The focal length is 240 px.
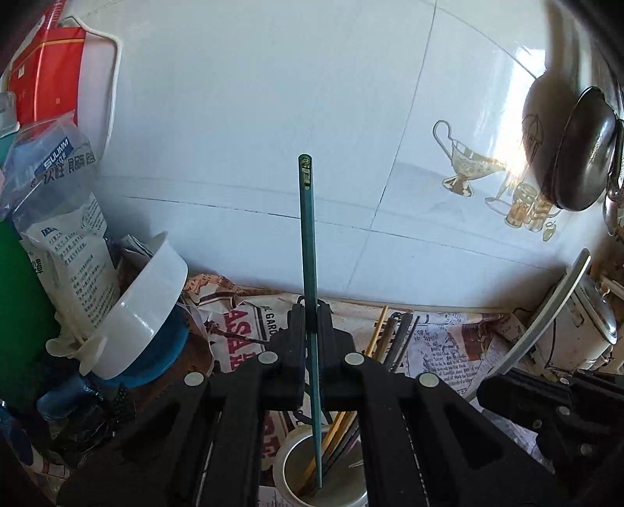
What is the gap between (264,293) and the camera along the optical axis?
12.72 inches

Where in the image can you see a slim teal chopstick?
[308, 234]

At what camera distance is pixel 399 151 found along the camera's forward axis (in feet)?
0.757

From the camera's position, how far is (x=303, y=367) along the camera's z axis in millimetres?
76

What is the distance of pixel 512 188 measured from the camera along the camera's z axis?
0.808 feet

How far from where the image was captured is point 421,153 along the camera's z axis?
0.230m

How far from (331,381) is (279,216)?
228 mm

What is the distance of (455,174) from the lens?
24.2cm

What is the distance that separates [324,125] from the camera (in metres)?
0.215

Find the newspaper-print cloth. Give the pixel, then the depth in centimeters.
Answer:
[449,343], 37.4 centimeters

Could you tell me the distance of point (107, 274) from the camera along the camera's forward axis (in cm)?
17.8

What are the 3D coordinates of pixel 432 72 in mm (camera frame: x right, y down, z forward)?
(123, -184, 172)

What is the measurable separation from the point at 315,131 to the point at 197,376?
0.742 ft

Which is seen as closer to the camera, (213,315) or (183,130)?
(183,130)

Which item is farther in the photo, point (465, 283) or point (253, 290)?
point (465, 283)

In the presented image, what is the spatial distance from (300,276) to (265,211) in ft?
0.355

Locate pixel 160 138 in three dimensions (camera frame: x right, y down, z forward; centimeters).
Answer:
(-17.1, -12.7, 20.8)

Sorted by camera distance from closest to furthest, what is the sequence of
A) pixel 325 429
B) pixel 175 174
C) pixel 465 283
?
pixel 325 429 → pixel 175 174 → pixel 465 283

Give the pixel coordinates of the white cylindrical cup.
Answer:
[285,468]

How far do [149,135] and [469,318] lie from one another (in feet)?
1.861
